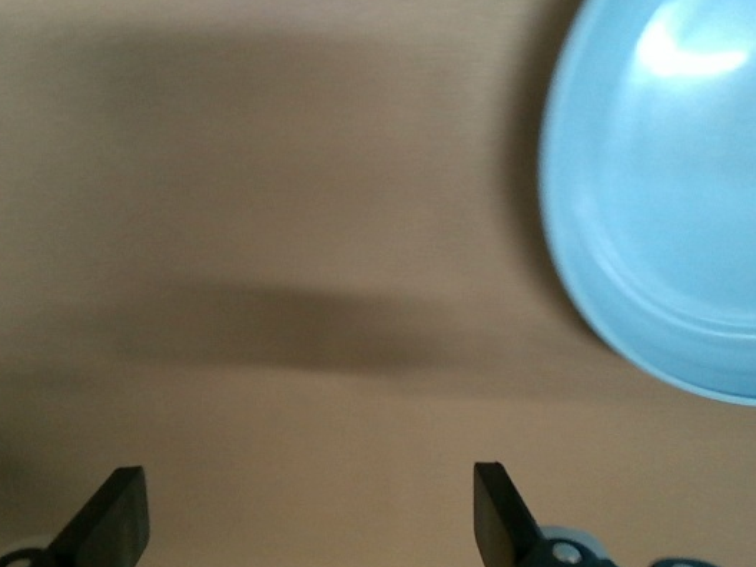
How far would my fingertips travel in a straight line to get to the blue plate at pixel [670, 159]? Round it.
16 centimetres.
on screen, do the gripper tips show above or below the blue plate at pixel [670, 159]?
Below.
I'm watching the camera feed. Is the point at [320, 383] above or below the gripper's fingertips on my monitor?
Above.
